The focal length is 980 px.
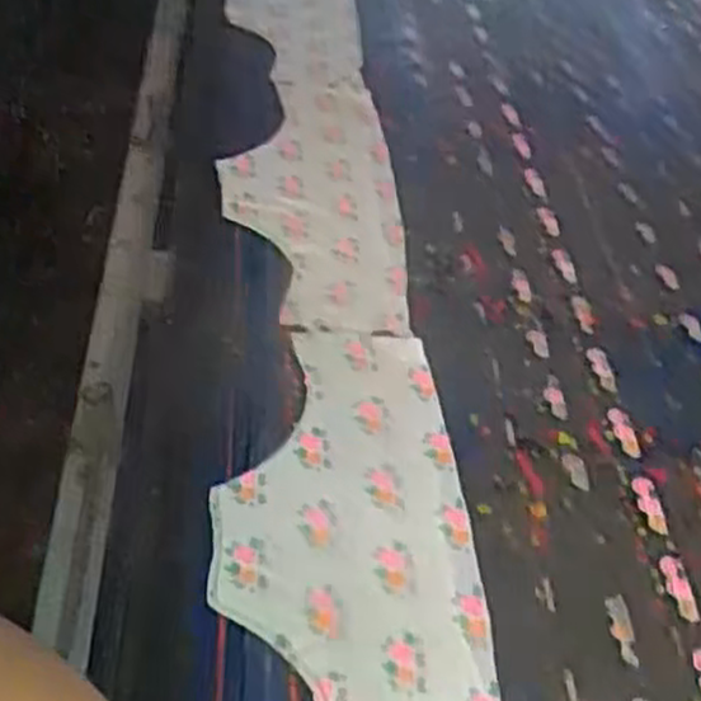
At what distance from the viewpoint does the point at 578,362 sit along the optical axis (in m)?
0.894

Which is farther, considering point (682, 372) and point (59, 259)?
point (682, 372)

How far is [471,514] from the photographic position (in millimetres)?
741

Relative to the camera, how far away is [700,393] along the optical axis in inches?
35.51

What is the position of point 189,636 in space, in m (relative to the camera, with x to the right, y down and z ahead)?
(-0.121, 0.217, 0.723)

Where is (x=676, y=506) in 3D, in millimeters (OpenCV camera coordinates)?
(249, 121, 774)

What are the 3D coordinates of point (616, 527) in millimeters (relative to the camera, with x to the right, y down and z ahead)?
(197, 133, 744)

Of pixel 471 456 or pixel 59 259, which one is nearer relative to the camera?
pixel 59 259

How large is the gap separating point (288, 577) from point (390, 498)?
109mm

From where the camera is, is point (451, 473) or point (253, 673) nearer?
point (253, 673)

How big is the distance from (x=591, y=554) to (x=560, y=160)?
0.578 m

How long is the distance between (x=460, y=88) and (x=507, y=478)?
0.726 metres

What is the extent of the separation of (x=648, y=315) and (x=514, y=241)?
0.154m

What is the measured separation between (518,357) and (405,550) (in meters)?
0.258

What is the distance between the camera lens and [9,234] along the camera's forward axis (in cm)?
70.4

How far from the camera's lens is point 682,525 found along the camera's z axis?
2.490ft

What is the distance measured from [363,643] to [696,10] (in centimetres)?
142.1

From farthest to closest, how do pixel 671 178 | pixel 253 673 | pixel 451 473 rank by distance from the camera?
pixel 671 178, pixel 451 473, pixel 253 673

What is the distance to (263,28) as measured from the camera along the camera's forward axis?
1.336 meters

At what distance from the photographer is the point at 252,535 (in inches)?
27.03

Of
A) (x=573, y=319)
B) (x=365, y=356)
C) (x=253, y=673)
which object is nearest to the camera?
(x=253, y=673)

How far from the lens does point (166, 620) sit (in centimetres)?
72.9

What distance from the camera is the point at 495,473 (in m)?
0.776
